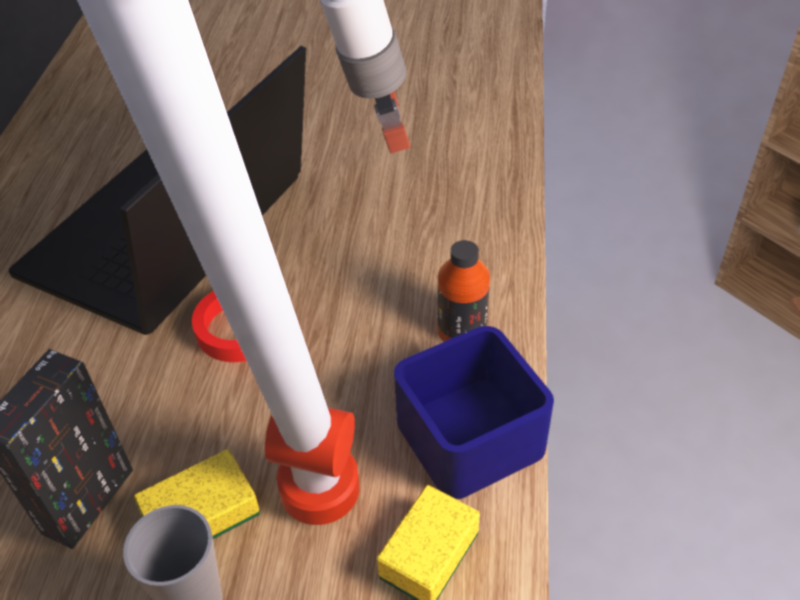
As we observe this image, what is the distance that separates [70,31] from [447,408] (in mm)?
1019

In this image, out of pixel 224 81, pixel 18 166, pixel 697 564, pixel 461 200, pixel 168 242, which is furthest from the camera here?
pixel 697 564

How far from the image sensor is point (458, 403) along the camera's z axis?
0.957 metres

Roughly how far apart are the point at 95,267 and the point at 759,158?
5.066 ft

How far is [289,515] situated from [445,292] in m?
0.285

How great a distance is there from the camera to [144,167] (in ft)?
4.069

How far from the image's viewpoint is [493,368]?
95.5cm

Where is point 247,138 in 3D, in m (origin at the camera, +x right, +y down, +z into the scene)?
(-0.179, -0.190, 1.038)

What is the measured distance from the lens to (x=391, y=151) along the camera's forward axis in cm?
88.0

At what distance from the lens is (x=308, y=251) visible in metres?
1.131

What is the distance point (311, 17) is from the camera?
5.027 ft

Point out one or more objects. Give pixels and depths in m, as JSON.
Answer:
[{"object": "laptop", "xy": [152, 223], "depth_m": 0.929}, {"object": "box", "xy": [60, 448], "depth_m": 0.790}]

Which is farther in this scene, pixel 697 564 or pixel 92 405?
pixel 697 564

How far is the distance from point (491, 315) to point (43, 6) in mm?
923

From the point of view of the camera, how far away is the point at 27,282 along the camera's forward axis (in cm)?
109.8

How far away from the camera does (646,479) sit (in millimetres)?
1942

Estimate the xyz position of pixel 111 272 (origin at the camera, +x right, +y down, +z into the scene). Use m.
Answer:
(-0.358, -0.034, 1.097)

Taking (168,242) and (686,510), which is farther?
(686,510)
